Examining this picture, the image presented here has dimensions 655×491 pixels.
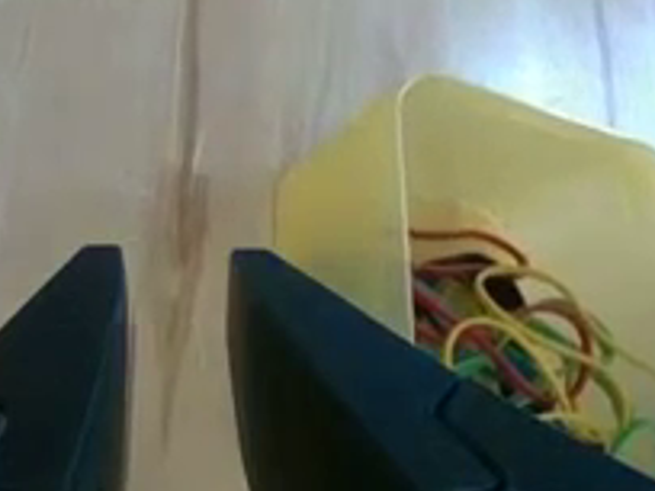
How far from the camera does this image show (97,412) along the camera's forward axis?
7.0 centimetres

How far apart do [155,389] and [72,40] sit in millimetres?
110

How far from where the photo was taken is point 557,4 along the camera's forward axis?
481 mm

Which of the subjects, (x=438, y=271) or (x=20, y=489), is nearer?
(x=20, y=489)

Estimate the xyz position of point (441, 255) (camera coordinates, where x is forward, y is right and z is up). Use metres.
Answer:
(0.381, 0.037, -0.002)

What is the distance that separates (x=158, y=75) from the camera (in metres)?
0.34

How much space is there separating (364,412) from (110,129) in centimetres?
25.6

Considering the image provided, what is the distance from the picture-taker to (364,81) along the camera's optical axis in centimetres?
39.4

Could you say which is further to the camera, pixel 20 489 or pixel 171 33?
pixel 171 33

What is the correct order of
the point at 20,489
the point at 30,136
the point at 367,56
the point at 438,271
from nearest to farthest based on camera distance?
1. the point at 20,489
2. the point at 30,136
3. the point at 438,271
4. the point at 367,56

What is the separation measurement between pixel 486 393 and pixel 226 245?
0.852ft

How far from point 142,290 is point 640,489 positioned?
0.25m

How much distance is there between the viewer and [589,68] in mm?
484

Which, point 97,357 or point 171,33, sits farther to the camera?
point 171,33

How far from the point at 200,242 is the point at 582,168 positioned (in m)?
0.14

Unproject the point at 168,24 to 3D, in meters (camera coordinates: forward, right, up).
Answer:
(0.342, -0.053, 0.074)

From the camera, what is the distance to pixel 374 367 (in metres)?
0.08

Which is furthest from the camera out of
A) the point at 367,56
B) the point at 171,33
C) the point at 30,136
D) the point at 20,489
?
the point at 367,56

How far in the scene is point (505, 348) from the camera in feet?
1.17

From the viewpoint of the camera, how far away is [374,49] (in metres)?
0.40

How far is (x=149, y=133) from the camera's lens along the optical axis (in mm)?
327

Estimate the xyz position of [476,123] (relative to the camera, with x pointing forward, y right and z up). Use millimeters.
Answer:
(342, 45, 39)

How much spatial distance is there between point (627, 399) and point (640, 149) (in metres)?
0.08
